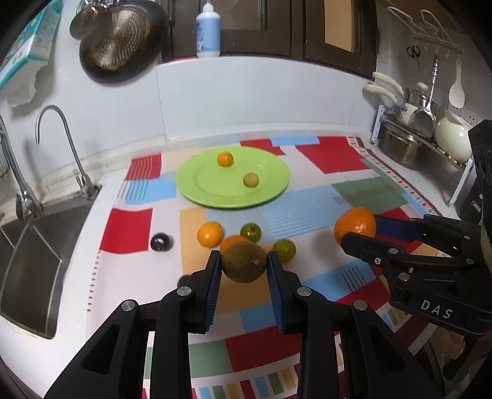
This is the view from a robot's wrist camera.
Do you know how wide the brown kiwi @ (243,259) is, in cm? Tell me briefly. Looks like 2.7 centimetres.
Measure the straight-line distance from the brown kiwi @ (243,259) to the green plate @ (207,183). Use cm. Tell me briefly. Straight line: 26.4 centimetres.
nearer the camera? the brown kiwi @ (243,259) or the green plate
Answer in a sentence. That's the brown kiwi.
